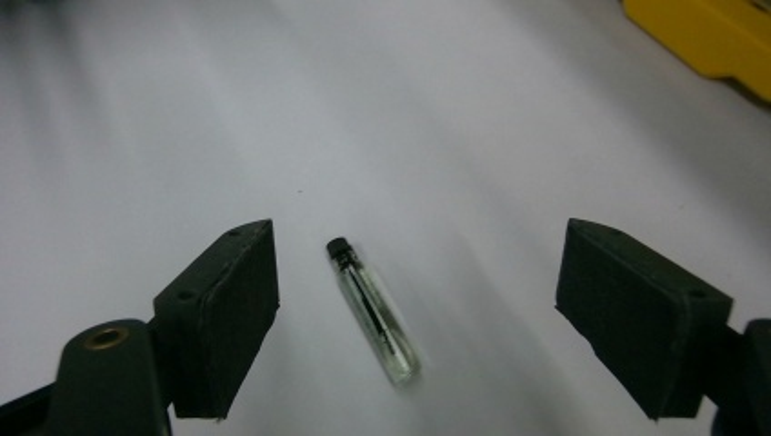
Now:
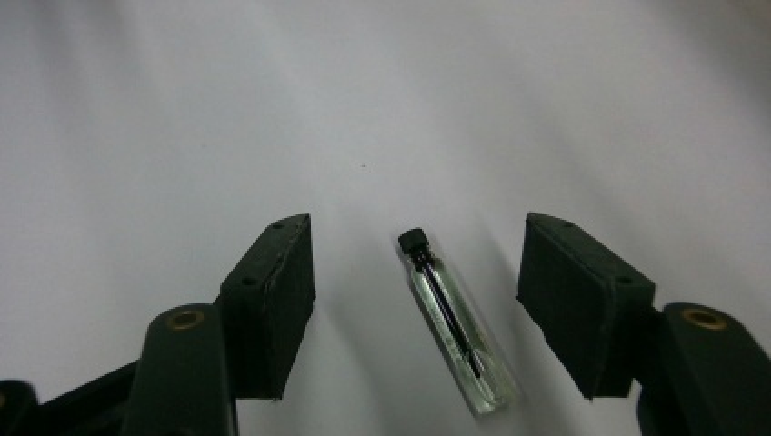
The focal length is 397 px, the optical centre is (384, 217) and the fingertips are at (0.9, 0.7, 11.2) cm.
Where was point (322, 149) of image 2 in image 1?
[263, 179]
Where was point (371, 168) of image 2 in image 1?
[307, 193]
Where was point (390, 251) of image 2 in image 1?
[322, 257]
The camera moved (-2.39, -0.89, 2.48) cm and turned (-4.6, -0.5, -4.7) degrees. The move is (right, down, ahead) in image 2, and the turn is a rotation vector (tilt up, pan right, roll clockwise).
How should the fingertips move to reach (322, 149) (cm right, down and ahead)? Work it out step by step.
Same point in image 1: (263, 179)
Lens distortion: small
Corrected for the turn = (263, 179) rotated by (4.6, 0.5, 4.7) degrees = (270, 137)
Disparity in x = 270 - 322 = -52 px
Pixels from centre = 270 - 384 = -114 px
Depth = (focal length × move right - pixels from centre × move ahead) / disparity = (397 × (-2.39) - (-114) × 2.48) / (-52) = (-948.83 - (-282.72)) / (-52) = -666.11 / (-52) = 12.8 cm
Right of the camera = (x - centre x) × depth / focal length = (322 - 384) × 12.8 / 397 = -2.0 cm
Down from the camera = (y - centre y) × depth / focal length = (149 - 217) × 12.8 / 397 = -2.2 cm
Offset = (right, down, depth) - fingertips = (-2.0, -2.2, 12.8) - (0.9, 0.7, 11.2) = (-2.9, -2.9, 1.6) cm
Would closing now pinch that exact spot? no
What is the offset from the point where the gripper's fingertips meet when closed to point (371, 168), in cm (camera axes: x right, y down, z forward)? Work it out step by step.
Same point in image 1: (307, 193)
Lens distortion: small
Corrected for the turn = (307, 193) rotated by (4.6, 0.5, 4.7) degrees = (313, 155)
Disparity in x = 313 - 371 = -58 px
Pixels from centre = 313 - 384 = -71 px
Depth = (focal length × move right - pixels from centre × move ahead) / disparity = (397 × (-2.39) - (-71) × 2.48) / (-58) = (-948.83 - (-176.08)) / (-58) = -772.75 / (-58) = 13.3 cm
Right of the camera = (x - centre x) × depth / focal length = (371 - 384) × 13.3 / 397 = -0.4 cm
Down from the camera = (y - centre y) × depth / focal length = (168 - 217) × 13.3 / 397 = -1.6 cm
Offset = (right, down, depth) - fingertips = (-0.4, -1.6, 13.3) - (0.9, 0.7, 11.2) = (-1.3, -2.3, 2.1) cm
Would closing now pinch that exact spot? no
